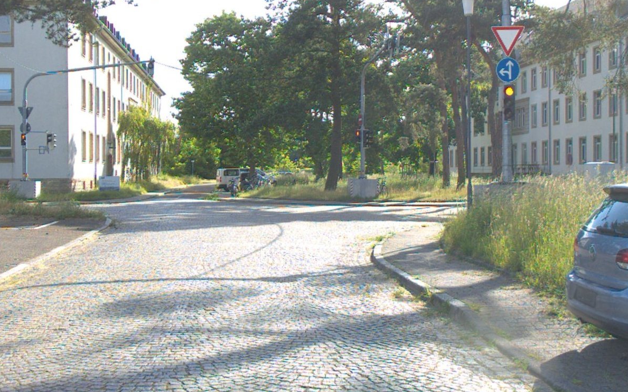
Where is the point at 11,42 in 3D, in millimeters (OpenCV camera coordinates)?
(-19157, -9241, 52775)

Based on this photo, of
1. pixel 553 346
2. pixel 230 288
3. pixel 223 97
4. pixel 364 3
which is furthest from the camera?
pixel 223 97

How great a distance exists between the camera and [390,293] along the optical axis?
11.2 m

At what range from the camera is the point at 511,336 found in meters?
8.23

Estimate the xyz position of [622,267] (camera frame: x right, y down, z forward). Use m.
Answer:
(2.47, 0.55, 7.03)

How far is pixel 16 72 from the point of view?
2078 inches

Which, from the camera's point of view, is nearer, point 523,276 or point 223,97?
point 523,276

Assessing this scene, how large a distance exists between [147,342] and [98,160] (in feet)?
194

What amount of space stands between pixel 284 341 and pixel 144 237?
41.9 ft

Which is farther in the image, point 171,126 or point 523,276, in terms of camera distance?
point 171,126

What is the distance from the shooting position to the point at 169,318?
895 cm

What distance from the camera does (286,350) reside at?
7357mm

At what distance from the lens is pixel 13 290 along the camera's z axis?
1120cm

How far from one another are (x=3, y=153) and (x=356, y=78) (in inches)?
984

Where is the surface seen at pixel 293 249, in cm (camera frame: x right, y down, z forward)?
(-41, 102, 1701)

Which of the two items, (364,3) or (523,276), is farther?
(364,3)

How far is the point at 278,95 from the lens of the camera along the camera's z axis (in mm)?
50414

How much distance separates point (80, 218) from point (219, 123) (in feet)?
121

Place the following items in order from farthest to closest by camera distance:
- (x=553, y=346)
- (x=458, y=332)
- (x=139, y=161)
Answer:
(x=139, y=161) > (x=458, y=332) > (x=553, y=346)

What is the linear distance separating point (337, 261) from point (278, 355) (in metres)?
8.12

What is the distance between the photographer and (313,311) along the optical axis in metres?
9.56

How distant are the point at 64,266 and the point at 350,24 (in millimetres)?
37015

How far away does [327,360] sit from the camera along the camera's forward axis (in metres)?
6.95
